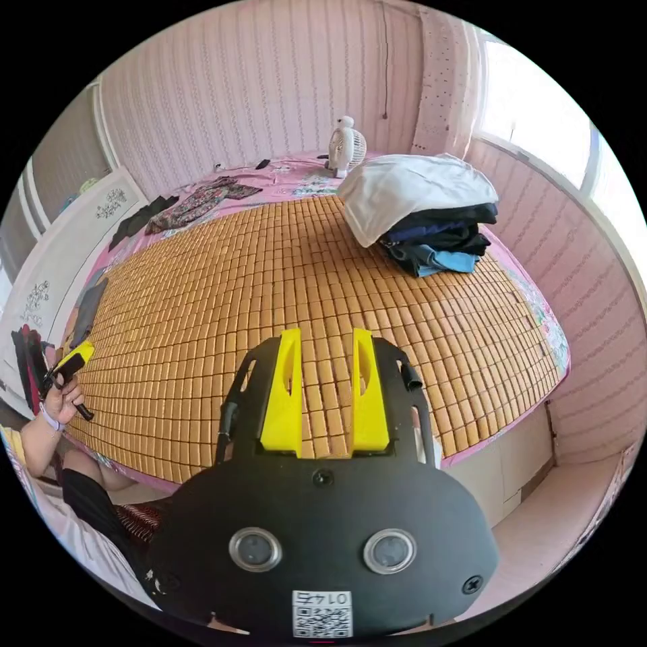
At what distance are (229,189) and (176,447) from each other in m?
0.996

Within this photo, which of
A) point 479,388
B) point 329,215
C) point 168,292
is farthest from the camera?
point 329,215

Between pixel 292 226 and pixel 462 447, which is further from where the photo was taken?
pixel 292 226

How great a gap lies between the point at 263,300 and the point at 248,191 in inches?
25.81

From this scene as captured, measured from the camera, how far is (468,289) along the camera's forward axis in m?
0.338

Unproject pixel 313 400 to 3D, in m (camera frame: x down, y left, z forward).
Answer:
(0.096, 0.017, 0.251)

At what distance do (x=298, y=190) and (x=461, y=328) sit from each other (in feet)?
2.336

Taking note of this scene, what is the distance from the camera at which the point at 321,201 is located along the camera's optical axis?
0.536m

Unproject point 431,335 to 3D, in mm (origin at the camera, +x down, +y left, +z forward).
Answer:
(8, -179, 289)

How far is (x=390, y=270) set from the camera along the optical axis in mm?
364

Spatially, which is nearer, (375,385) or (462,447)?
(375,385)

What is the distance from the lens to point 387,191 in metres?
0.253

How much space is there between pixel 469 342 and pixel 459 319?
0.047 meters

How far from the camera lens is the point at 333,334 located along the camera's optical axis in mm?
298

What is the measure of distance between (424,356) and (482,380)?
118 mm

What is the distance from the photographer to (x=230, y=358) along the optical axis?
287 millimetres

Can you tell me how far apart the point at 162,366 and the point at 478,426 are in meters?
0.560

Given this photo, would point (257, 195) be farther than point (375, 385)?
Yes

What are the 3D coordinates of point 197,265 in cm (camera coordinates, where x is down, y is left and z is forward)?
(-17.4, 33.9, 41.9)

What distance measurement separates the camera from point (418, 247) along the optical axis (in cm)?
31.6

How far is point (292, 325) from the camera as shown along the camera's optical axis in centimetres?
31.2

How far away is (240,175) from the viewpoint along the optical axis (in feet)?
2.655

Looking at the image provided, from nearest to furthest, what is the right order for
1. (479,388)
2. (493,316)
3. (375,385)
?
1. (375,385)
2. (479,388)
3. (493,316)
